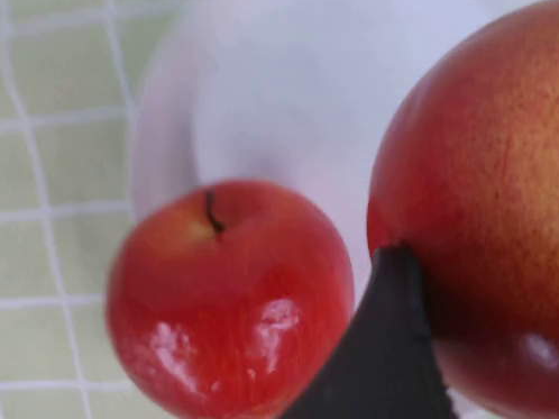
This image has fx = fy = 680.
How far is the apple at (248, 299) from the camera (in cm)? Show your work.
Actual span ≈ 7.7 cm
Edges: (107, 299), (353, 299)
Span in pixels = 353 - 107 = 246 px
Distance from the camera = focal length * actual span / span in pixels = 680 * 7.7 / 246 = 21.3 cm
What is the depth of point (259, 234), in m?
0.208
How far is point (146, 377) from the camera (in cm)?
20.2
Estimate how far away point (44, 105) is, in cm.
29.1
